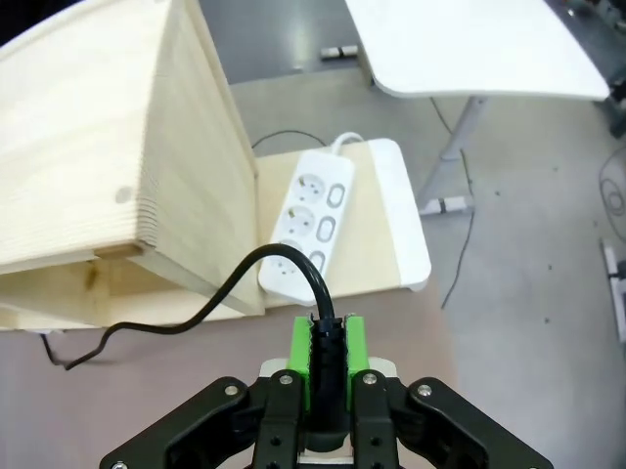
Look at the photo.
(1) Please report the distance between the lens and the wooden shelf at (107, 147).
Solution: 5.4 inches.
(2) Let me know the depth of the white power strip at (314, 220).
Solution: 15.4 inches.
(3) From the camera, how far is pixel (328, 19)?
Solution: 73.1 inches.
